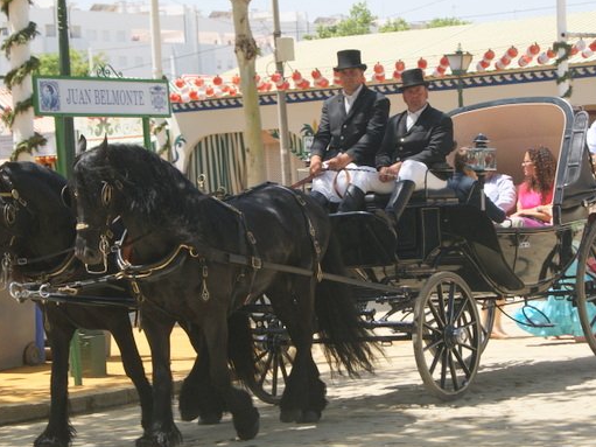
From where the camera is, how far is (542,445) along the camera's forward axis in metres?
7.90

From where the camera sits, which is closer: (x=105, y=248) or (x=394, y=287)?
(x=105, y=248)

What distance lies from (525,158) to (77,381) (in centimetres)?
440

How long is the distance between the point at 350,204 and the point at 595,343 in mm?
2423

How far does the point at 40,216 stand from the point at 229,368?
1643 millimetres

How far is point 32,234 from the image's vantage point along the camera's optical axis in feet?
28.7

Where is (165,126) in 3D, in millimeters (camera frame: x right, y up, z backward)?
(-2797, 2036, -28753)

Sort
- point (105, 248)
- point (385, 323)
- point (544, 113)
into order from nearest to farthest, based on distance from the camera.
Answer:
point (105, 248)
point (385, 323)
point (544, 113)

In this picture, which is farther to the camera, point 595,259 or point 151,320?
point 595,259

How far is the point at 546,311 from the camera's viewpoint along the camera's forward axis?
1335 centimetres

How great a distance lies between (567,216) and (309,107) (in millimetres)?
23753

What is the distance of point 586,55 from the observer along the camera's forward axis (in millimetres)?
28814

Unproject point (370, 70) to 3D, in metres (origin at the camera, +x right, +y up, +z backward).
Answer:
(1.78, 3.75, -33.57)

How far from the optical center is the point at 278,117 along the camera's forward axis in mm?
35539

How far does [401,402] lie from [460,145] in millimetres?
3097

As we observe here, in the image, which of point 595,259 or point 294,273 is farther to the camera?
point 595,259

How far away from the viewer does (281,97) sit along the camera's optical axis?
31.4 metres

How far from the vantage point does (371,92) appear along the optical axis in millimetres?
10698

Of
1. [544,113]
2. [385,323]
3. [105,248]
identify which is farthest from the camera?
[544,113]

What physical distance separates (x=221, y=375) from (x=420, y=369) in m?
1.65

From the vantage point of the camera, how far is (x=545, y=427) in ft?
27.9

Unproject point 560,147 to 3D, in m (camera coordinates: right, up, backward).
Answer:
(2.22, 0.64, -11.61)

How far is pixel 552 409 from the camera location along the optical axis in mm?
9253
